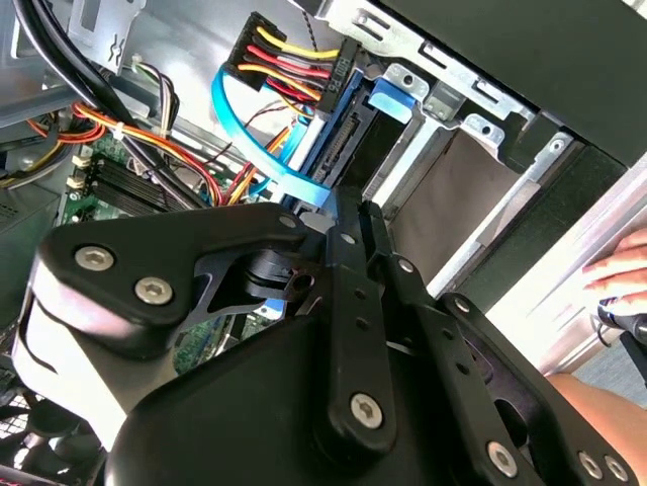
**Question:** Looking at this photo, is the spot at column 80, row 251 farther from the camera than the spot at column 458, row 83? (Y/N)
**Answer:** N

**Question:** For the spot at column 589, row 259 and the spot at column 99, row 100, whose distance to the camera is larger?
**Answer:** the spot at column 589, row 259

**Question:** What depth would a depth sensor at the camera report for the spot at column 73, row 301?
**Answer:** 67 mm

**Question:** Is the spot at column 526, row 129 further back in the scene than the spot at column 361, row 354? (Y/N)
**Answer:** Y

